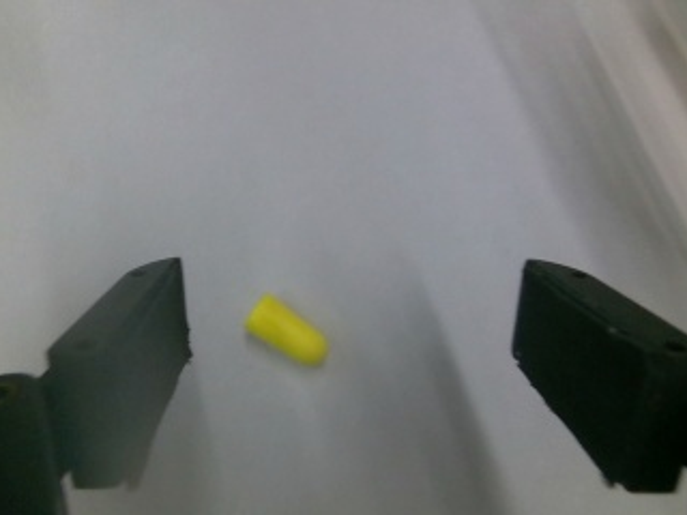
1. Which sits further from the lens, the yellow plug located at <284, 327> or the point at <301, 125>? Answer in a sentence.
From the camera's viewpoint, the farther of the point at <301, 125> and the yellow plug located at <284, 327> is the point at <301, 125>.
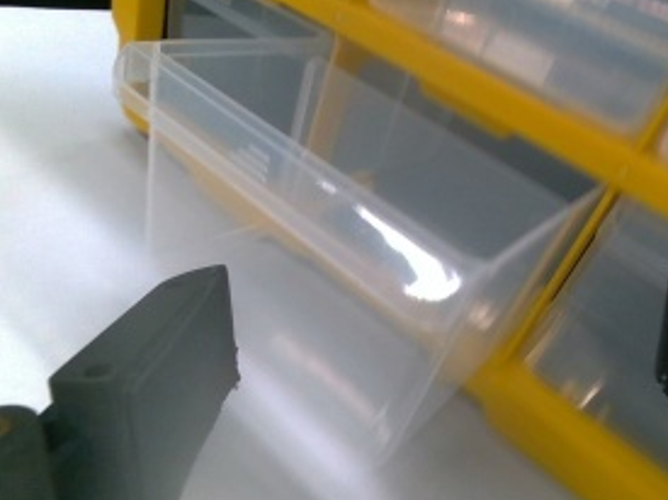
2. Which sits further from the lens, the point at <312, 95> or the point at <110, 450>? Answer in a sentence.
From the camera's viewpoint, the farther of the point at <110, 450> and the point at <312, 95> is the point at <312, 95>.
